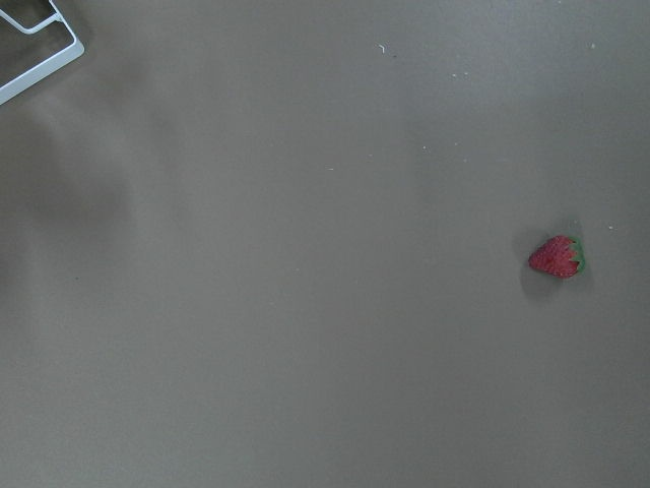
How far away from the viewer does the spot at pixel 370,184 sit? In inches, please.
14.2
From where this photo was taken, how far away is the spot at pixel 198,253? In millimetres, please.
346
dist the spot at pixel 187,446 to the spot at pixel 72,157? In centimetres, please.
22.4
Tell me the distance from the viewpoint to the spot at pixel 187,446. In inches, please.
13.1
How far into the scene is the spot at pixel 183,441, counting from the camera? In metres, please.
0.333
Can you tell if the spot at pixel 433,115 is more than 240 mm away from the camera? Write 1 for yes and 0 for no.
1
